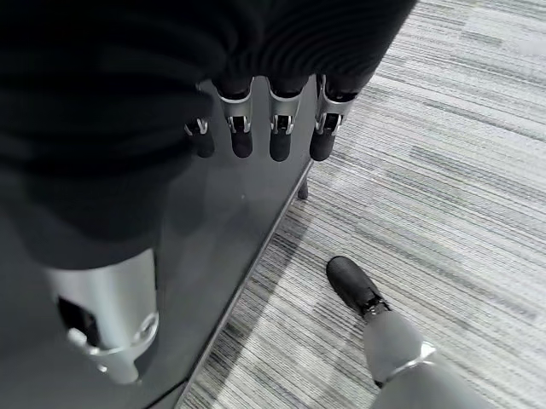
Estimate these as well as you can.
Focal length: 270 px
depth at the point at x=146, y=302 = 8.3 cm
depth at the point at x=231, y=149 = 19.4 cm
depth at the point at x=147, y=233 = 7.1 cm
depth at the point at x=427, y=332 = 48.2 cm
depth at the point at x=160, y=285 = 19.2 cm
depth at the point at x=345, y=133 = 62.0 cm
